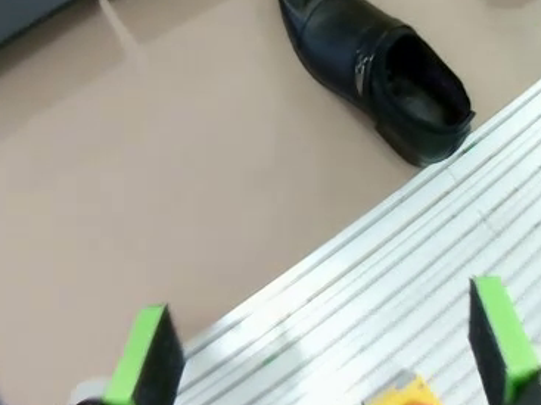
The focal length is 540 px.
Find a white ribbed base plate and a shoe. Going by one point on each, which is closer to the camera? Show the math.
White ribbed base plate: at (376, 305), depth ≈ 65.9 cm
Shoe: at (357, 49), depth ≈ 51.6 cm
Compare the depths: 51.6 < 65.9
Closer: shoe
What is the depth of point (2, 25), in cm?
45.8
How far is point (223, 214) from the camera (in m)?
0.52
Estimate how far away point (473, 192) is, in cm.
72.2
